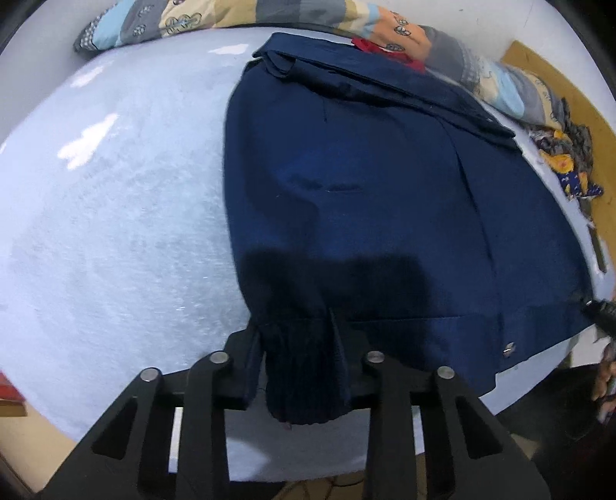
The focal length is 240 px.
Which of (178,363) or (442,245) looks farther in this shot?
(442,245)

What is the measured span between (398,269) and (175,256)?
132mm

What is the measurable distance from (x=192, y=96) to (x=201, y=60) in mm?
145

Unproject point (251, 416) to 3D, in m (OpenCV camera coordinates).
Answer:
(-0.023, 0.086, 0.100)

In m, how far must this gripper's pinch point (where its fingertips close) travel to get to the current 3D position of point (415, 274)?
0.08

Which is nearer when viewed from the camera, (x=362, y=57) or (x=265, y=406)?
(x=265, y=406)

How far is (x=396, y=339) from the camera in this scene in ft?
0.39

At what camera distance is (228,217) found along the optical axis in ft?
0.43

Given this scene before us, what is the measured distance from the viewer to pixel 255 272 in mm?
120

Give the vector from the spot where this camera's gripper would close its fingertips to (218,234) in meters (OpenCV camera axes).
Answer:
(-0.045, -0.044, 0.002)

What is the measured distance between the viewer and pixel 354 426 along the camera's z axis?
0.335 ft

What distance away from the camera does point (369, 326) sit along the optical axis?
0.398ft

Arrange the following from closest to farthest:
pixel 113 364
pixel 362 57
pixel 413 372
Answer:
pixel 413 372
pixel 113 364
pixel 362 57

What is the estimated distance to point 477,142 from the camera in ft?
0.74

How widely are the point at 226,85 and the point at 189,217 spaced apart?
18.4cm

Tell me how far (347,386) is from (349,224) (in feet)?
0.30

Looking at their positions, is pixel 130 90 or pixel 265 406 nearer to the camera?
pixel 265 406

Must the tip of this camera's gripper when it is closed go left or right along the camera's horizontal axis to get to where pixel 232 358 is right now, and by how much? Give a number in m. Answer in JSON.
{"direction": "left", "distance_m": 0.023}

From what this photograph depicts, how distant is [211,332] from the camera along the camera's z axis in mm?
112

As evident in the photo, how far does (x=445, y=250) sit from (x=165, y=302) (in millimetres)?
182

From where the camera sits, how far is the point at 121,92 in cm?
21.1

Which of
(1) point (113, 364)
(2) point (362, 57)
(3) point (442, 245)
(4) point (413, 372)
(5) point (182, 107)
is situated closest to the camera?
(4) point (413, 372)

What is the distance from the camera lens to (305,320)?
0.11 meters

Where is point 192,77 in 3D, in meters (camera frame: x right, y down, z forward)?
(-0.136, -0.228, 0.226)

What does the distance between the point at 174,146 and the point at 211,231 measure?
0.309ft

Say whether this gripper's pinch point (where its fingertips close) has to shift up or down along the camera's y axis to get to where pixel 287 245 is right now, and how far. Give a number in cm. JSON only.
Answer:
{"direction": "up", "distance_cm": 3.7}

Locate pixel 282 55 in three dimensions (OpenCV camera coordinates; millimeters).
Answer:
(-17, -237, 214)
